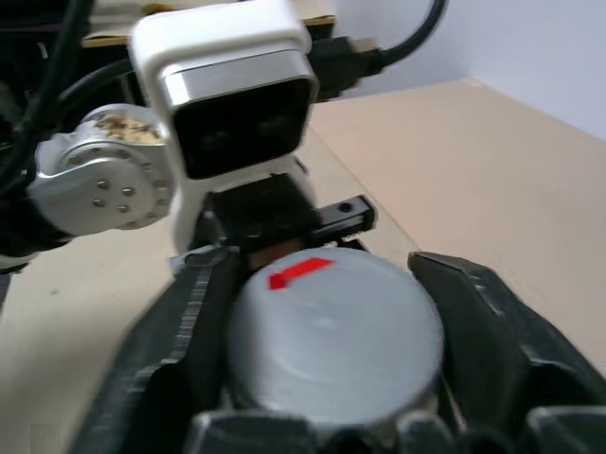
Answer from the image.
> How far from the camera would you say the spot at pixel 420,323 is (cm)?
7.8 centimeters
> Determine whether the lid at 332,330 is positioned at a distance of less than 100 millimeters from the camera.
yes
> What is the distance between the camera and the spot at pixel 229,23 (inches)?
3.9 inches
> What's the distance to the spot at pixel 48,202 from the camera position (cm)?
18.0 centimeters
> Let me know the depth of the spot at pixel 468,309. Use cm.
7.4 centimeters
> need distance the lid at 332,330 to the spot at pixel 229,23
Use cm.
8.2 centimeters
